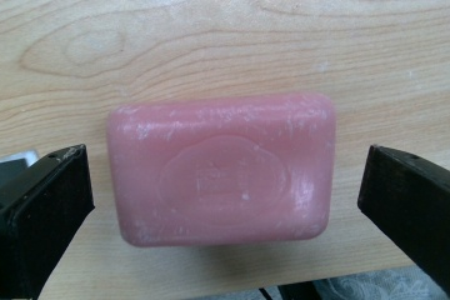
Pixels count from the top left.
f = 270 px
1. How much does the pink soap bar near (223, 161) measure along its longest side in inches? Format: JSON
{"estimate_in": 2.9}
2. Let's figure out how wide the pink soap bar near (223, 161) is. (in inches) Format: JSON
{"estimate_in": 2.0}
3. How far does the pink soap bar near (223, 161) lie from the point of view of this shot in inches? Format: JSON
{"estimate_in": 3.5}
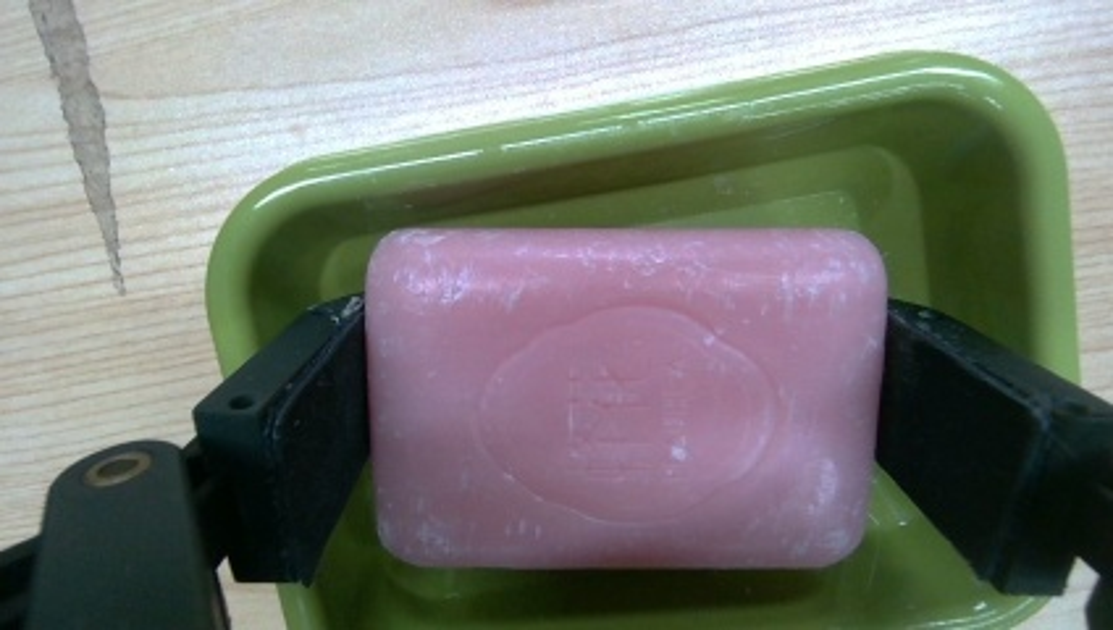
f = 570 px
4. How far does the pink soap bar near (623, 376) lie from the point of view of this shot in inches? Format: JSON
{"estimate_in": 2.9}
